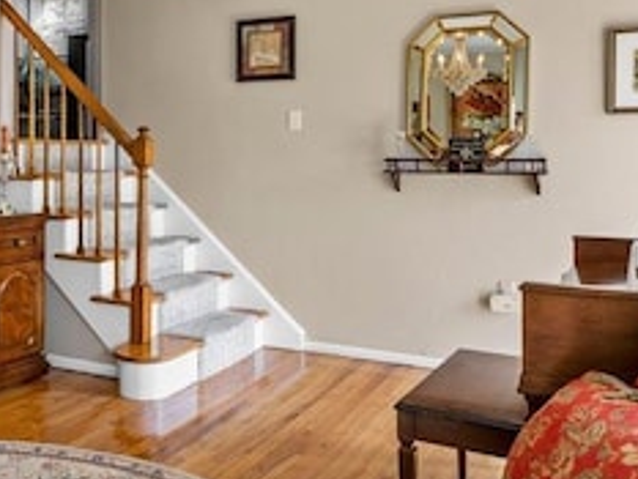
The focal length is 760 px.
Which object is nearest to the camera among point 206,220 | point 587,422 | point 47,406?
point 587,422

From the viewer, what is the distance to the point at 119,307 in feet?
12.4

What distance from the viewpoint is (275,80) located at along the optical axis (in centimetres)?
460

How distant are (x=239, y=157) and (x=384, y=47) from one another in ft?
3.56

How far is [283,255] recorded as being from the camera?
186 inches

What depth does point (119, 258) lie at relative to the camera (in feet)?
12.8

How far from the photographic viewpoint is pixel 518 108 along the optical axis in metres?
4.22

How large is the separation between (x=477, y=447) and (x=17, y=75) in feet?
10.9

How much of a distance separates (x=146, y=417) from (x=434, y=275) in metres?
1.84

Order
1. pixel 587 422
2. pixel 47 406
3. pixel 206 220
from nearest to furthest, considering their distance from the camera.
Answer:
pixel 587 422 < pixel 47 406 < pixel 206 220

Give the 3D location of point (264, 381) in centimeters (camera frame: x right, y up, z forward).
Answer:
(-31, -72, 401)

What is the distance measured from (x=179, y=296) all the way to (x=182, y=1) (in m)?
1.94

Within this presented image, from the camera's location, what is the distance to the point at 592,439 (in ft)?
4.09

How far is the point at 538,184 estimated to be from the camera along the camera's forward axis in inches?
167

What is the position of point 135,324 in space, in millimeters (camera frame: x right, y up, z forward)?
(-919, -418, 3703)

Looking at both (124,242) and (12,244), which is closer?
(12,244)

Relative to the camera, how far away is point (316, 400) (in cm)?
375

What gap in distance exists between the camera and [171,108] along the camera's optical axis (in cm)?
484

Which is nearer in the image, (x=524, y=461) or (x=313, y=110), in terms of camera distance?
(x=524, y=461)

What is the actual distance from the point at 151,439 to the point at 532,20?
2.82 meters

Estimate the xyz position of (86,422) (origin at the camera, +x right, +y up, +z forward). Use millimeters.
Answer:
(-1000, -779, 3181)

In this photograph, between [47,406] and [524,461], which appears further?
[47,406]

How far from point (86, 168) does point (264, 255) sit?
1231mm
